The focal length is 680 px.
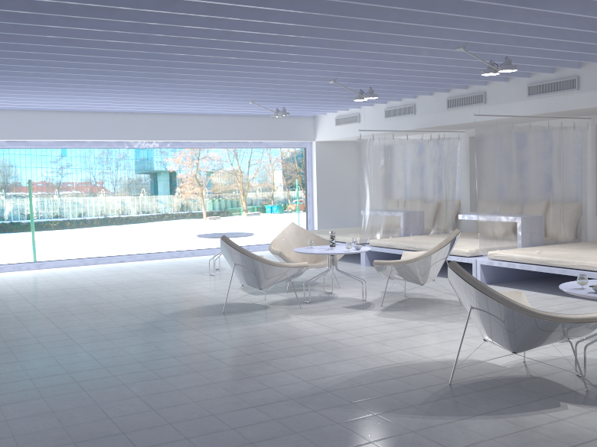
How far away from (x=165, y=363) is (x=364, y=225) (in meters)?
5.59

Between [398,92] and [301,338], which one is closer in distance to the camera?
[301,338]

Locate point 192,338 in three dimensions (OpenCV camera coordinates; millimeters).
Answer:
(-868, 945, 5521)

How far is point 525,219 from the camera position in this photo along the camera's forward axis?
8412 millimetres

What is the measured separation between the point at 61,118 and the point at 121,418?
7673 mm

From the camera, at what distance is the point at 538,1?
4.95m

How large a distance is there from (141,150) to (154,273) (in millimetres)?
3986

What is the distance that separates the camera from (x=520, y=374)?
4.40 meters

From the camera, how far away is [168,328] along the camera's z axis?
5914 mm

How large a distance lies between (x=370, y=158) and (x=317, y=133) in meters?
2.96

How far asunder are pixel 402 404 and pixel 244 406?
88cm

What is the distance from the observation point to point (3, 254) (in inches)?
457

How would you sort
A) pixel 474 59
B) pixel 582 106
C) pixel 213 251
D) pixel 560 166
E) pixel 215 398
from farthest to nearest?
pixel 213 251 > pixel 560 166 > pixel 582 106 > pixel 474 59 > pixel 215 398

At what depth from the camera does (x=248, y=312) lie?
21.7 ft

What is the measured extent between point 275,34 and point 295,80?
295cm

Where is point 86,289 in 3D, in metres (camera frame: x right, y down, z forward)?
(-2.63, 0.81, 8.28)

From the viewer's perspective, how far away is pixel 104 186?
12.5m

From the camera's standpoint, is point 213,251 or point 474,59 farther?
point 213,251

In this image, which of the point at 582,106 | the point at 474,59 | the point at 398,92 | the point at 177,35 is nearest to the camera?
the point at 177,35

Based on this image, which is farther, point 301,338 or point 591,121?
point 591,121

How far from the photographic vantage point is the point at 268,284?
6.63 m

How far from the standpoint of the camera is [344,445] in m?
3.26

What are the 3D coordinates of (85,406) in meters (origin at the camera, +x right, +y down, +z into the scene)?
(-1.23, 1.06, 3.88)
